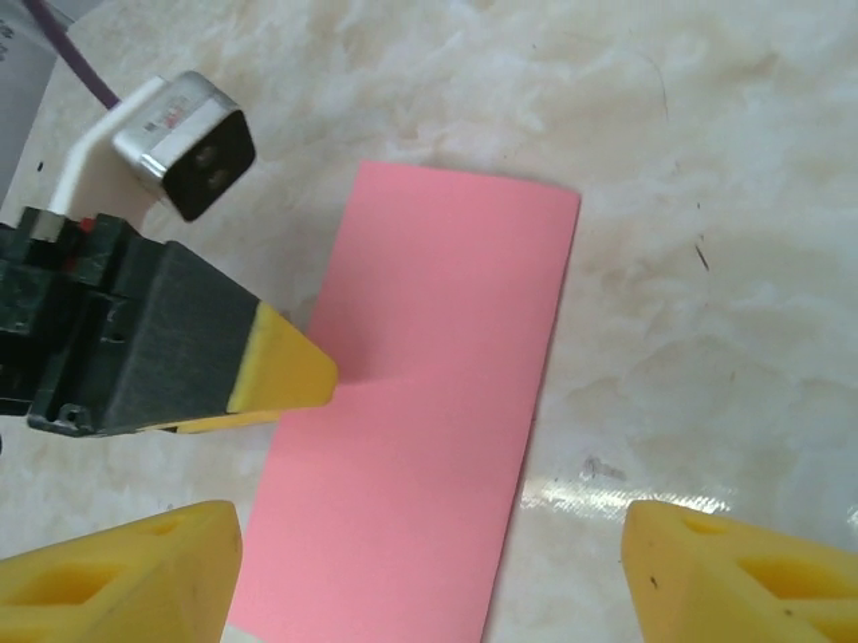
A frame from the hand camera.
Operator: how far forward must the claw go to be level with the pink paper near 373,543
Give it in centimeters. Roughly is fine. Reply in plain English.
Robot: Looking down the gripper's axis, the fingertips are behind the pink paper near 373,543 by 8 cm.
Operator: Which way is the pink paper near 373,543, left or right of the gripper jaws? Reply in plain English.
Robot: Horizontally, the pink paper near 373,543 is offset from the gripper to the left.
